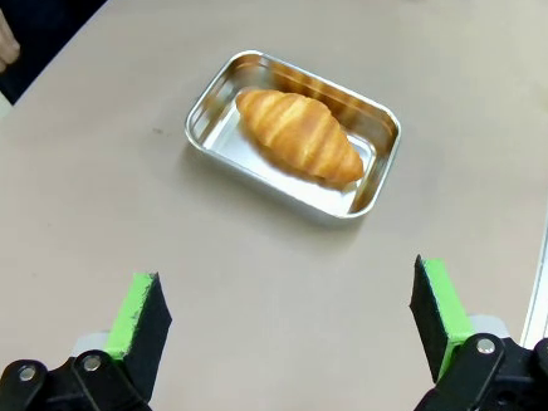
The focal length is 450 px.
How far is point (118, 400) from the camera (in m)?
0.084
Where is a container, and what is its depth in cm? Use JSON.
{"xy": [372, 127], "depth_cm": 47.1}
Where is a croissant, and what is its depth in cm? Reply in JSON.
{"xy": [299, 133], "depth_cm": 43.5}
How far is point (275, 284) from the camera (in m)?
0.406
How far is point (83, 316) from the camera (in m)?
0.365
